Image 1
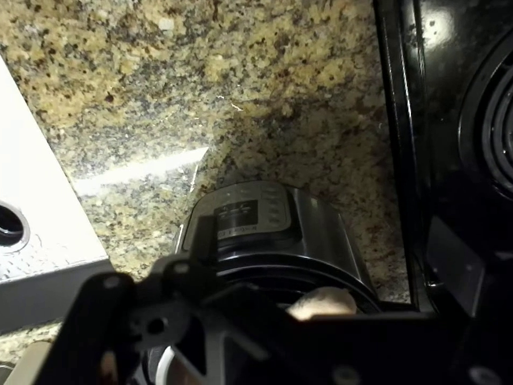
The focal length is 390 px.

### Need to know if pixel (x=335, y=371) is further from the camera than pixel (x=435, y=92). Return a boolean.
False

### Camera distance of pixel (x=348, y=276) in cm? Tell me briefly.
Its depth is about 33.2 centimeters.

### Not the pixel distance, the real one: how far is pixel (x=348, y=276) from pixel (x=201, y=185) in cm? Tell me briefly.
~22.8 centimeters

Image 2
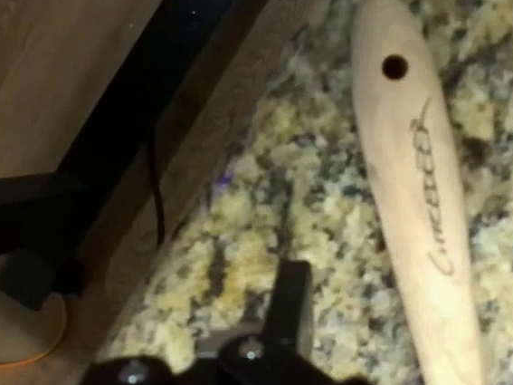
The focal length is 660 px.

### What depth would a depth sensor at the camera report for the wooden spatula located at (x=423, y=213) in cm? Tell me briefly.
It's 15.8 centimeters away.

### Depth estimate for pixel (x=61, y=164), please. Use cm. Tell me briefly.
About 97.5 centimeters from the camera.

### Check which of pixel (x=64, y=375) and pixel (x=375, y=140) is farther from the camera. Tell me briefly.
Pixel (x=64, y=375), it's more distant.

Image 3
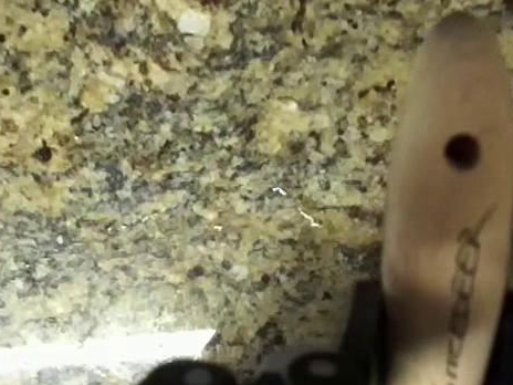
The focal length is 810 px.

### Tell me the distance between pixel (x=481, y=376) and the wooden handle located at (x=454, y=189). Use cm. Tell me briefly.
It's about 3.8 centimeters.

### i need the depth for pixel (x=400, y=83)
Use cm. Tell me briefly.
40.1 centimeters, roughly.

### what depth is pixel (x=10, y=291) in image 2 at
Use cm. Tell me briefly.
Looks like 107.4 centimeters.

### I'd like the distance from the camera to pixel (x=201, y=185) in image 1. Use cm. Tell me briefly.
Estimated at 48.8 centimeters.

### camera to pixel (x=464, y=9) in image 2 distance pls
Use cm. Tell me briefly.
16.7 centimeters or so.

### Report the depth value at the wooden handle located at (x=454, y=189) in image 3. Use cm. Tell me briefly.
Approximately 14.0 centimeters.

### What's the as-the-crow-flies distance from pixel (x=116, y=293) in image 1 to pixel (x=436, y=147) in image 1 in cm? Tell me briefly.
I get 41.2 centimeters.

